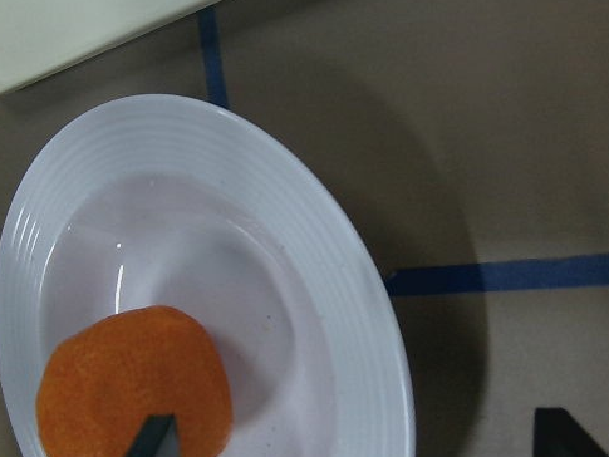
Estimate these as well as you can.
farther target (pixel (55,269), pixel (353,19)) = pixel (55,269)
farther target (pixel (452,280), pixel (230,246)) = pixel (230,246)
farther target (pixel (254,16), pixel (84,278)) = pixel (84,278)
viewer distance to pixel (129,274) (cm) = 27.4
pixel (353,19)–pixel (452,280) distance (cm) = 10.0
